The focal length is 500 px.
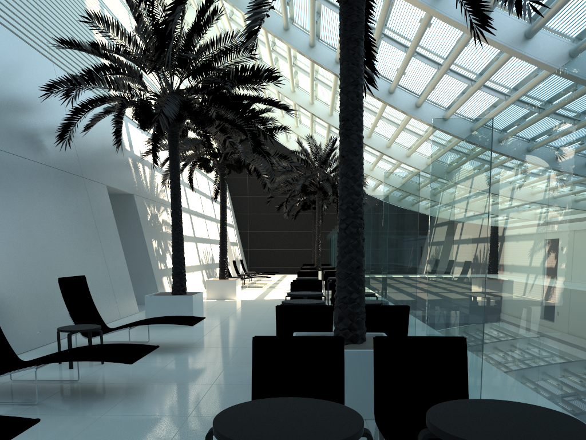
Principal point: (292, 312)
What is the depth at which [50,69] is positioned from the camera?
10.7m

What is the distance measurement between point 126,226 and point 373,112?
1034 centimetres

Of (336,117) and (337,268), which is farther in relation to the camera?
(336,117)

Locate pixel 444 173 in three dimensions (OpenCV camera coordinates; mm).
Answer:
(1303, -1196, 4278)

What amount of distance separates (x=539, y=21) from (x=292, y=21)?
8814 millimetres

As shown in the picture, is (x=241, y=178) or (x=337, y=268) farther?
(x=241, y=178)

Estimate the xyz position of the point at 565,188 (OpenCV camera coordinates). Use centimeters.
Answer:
(164, -75, 302)

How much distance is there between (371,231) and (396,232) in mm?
2845

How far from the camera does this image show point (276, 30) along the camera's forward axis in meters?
15.7

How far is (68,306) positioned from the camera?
7.59 m

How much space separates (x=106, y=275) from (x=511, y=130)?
9.55m

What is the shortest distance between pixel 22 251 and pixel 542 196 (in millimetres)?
7847

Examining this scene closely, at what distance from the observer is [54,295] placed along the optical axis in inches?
350

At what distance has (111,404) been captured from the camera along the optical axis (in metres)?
5.06

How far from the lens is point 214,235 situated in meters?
25.7

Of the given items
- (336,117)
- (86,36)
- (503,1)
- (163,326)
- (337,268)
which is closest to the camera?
(337,268)

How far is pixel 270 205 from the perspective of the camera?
114 feet

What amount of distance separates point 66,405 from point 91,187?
7920 mm

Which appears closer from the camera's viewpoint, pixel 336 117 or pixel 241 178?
pixel 336 117

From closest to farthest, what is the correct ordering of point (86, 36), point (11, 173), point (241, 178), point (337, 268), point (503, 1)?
1. point (337, 268)
2. point (503, 1)
3. point (11, 173)
4. point (86, 36)
5. point (241, 178)

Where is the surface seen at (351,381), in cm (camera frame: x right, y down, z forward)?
(53, 62, 453)

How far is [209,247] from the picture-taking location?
23567 mm

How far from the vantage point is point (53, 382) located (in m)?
5.91
